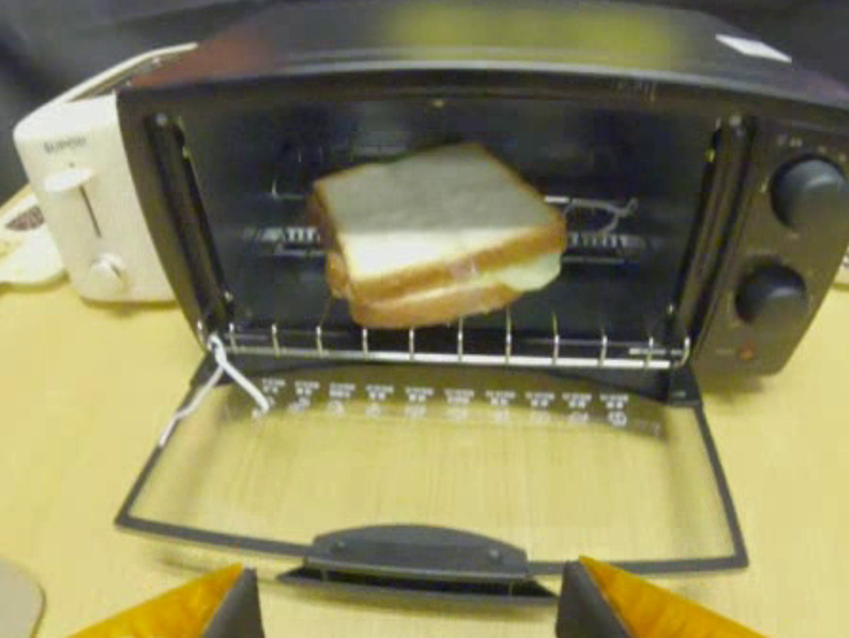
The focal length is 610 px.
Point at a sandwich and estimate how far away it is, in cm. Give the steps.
Location: (438, 235)
Opposite edges: (328, 263), (552, 207)
Apparent span = sqrt((552 - 328)^2 + (263 - 207)^2) = 231 px
Actual span ≈ 10.3 cm
Depth = focal length * actual span / apparent span = 610 * 10.3 / 231 = 27.2 cm
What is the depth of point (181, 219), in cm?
27.9
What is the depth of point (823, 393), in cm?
30.6
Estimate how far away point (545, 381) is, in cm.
32.9
